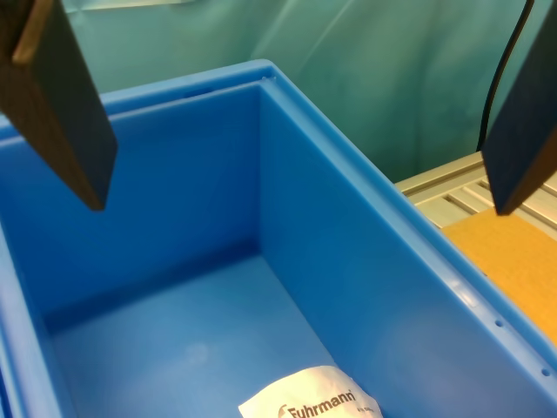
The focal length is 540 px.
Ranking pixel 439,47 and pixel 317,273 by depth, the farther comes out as pixel 439,47.
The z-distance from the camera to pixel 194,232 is 32.1 cm.
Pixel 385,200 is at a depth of 21.1 cm.
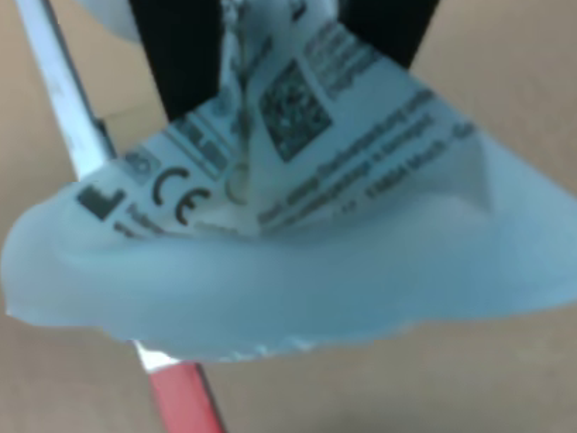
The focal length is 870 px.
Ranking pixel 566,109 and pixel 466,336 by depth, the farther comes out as pixel 566,109.
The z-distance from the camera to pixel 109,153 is 23.9 cm.
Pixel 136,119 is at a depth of 24.4 cm.
